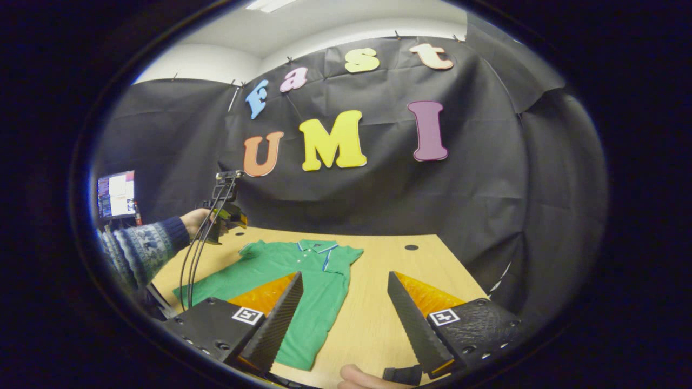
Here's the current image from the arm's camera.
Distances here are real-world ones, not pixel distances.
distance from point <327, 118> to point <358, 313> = 90.5 cm
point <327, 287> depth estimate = 39.8 cm
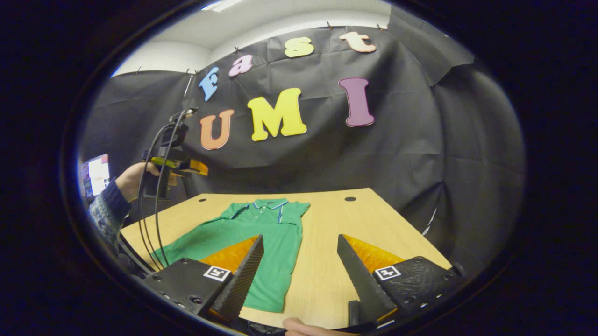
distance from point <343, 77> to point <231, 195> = 102.4 cm
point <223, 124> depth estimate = 88.5 cm
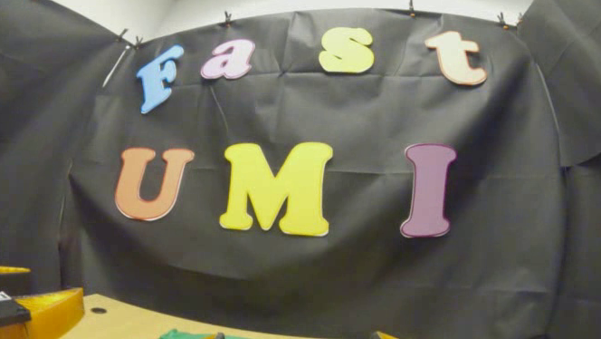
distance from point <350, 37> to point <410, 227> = 81.4 cm
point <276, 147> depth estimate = 91.8 cm
